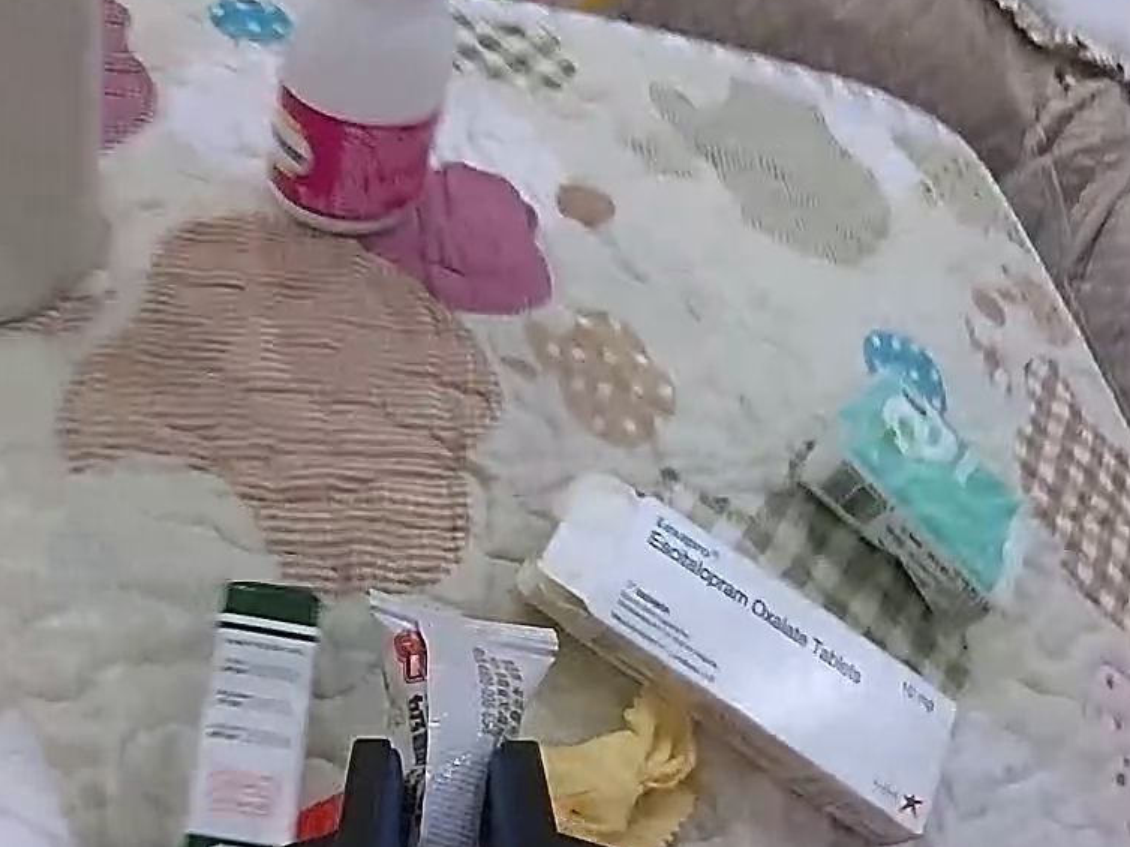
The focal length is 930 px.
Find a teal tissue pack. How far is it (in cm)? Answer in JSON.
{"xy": [919, 472], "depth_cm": 24.6}
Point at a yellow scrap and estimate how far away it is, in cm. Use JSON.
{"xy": [627, 765], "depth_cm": 19.9}
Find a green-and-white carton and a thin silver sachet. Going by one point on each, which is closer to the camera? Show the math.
Green-and-white carton: at (255, 757), depth ≈ 17.1 cm
Thin silver sachet: at (454, 727), depth ≈ 12.4 cm
Compare the depths: 12.4 < 17.1
Closer: thin silver sachet
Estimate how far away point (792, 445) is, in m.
0.275
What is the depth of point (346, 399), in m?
0.241
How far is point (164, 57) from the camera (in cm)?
29.2
